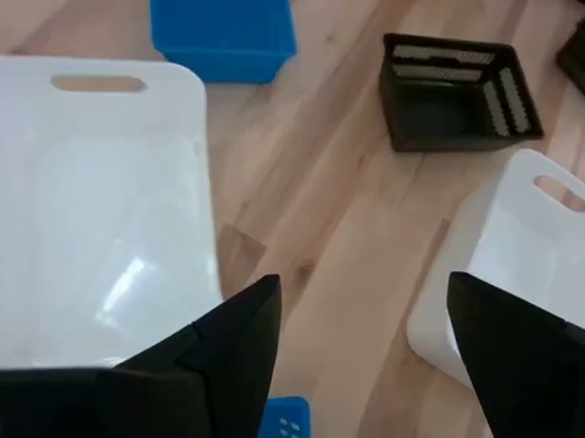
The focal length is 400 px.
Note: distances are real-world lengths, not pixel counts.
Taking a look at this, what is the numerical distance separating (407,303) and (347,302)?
5.7 cm

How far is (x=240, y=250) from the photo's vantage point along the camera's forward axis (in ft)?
1.09

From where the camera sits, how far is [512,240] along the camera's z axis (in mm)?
388

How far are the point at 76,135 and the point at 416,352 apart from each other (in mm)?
327

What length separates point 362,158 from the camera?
383 millimetres

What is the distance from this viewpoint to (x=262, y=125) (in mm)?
372

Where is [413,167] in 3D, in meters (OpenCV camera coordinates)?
(0.123, -0.053, 0.392)

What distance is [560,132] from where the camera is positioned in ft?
1.49

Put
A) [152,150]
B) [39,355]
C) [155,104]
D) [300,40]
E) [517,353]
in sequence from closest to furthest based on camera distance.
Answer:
[517,353], [39,355], [155,104], [152,150], [300,40]

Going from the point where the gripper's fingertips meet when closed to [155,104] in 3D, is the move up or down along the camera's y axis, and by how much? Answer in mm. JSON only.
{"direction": "up", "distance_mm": 107}

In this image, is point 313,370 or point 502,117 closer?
point 313,370

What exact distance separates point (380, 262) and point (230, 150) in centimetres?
16.8

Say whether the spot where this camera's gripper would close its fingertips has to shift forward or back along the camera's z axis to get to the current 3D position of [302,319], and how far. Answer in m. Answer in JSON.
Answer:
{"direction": "forward", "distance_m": 0.215}

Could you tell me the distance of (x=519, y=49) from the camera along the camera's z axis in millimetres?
485

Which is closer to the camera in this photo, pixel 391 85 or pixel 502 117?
pixel 391 85

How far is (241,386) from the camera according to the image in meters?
0.07

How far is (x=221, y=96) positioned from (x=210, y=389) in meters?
0.34

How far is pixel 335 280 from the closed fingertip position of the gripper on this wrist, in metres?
0.23

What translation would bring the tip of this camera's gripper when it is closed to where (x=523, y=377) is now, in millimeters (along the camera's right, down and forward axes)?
(22, 9, -40)

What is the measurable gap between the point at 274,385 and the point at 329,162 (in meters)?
0.20

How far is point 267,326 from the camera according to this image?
0.295 ft

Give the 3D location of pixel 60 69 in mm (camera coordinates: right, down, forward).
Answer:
(-152, -98, 273)

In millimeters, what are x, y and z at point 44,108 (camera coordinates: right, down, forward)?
(-177, -79, 299)

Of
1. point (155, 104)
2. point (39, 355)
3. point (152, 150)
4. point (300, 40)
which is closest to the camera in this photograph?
point (39, 355)

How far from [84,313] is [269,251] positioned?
0.464ft

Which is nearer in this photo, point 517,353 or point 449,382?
point 517,353

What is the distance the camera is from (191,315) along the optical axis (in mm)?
305
